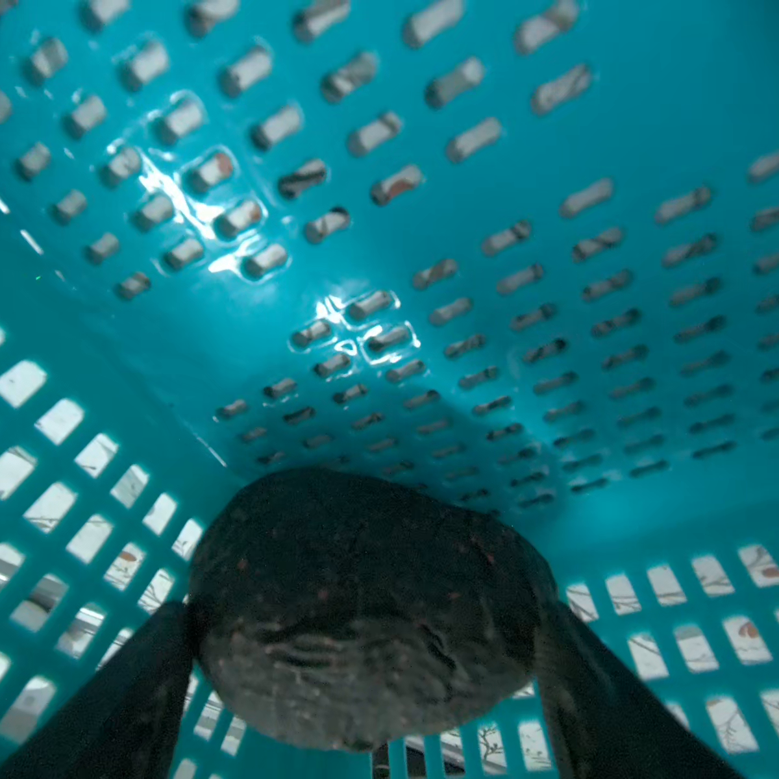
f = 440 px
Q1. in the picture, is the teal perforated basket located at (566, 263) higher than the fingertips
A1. Yes

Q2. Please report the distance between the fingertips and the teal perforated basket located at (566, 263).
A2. About 8.5 centimetres

